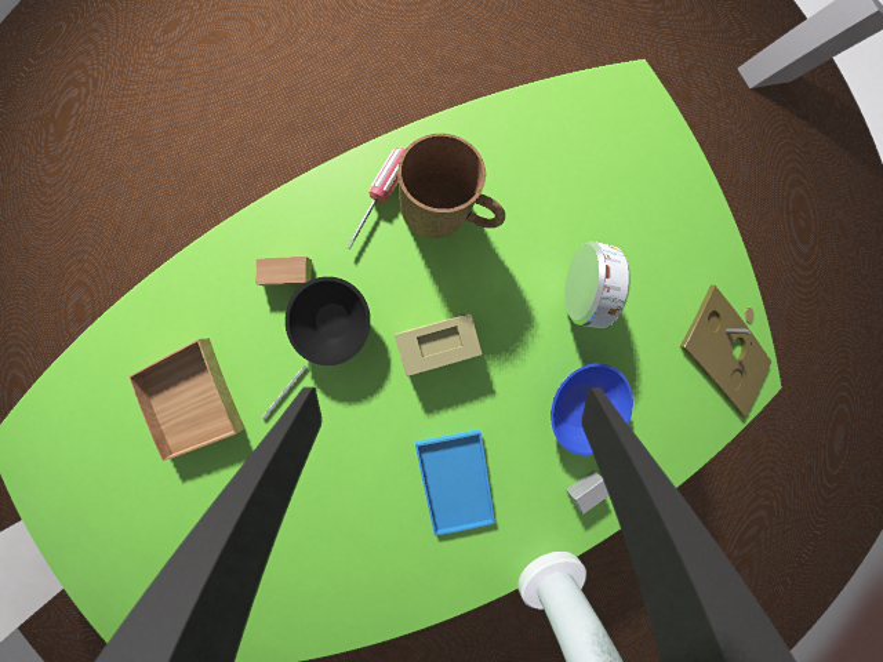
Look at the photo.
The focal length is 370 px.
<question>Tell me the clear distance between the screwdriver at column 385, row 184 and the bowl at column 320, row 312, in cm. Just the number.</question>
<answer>4</answer>
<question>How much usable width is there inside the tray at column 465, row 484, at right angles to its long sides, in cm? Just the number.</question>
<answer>7</answer>
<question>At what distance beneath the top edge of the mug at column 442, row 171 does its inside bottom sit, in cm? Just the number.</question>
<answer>9</answer>
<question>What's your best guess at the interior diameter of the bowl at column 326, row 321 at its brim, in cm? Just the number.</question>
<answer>8</answer>
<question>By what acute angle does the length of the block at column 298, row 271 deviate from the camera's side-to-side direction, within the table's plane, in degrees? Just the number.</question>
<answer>0</answer>
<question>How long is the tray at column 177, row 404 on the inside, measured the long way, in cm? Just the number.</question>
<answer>12</answer>
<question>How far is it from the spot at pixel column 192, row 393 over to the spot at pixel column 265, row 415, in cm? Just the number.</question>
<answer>10</answer>
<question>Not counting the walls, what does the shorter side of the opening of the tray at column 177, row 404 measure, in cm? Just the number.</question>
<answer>10</answer>
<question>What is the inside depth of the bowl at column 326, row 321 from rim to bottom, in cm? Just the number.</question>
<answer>3</answer>
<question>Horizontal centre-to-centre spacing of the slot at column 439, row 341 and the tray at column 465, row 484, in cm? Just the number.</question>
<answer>16</answer>
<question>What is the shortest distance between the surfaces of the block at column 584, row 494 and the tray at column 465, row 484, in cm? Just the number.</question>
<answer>9</answer>
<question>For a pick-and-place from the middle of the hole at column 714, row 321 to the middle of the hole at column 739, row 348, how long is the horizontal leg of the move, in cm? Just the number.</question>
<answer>7</answer>
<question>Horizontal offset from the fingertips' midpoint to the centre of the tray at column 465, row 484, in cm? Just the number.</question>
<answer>16</answer>
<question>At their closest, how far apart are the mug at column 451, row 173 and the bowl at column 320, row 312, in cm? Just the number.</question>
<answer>8</answer>
